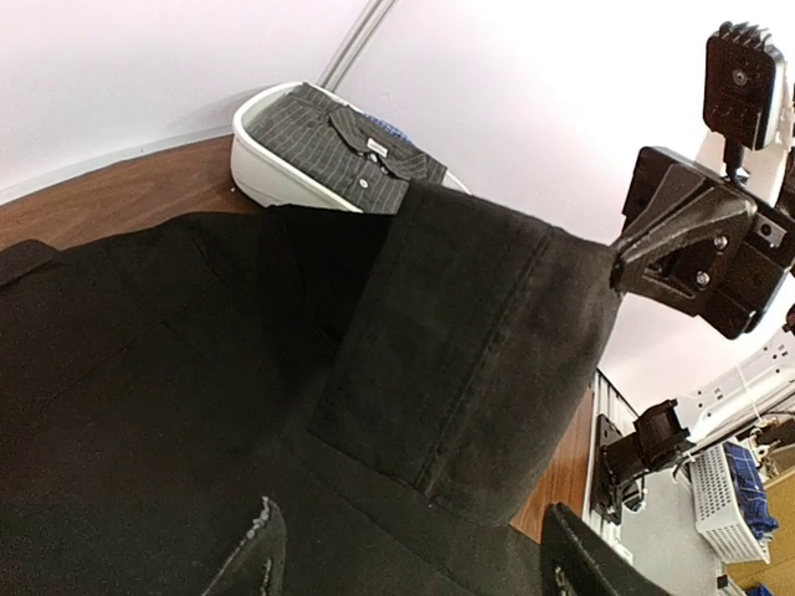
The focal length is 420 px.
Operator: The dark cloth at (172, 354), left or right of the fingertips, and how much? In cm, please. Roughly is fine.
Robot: Left by 19 centimeters.
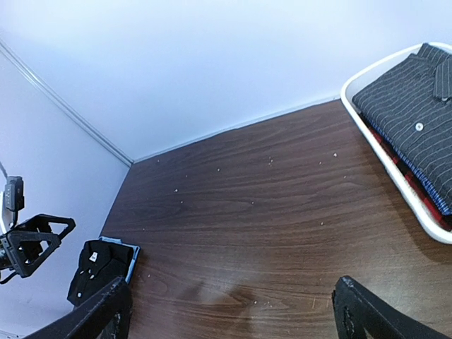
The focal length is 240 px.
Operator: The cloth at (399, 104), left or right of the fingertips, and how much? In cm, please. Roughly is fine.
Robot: Right by 27 centimeters.
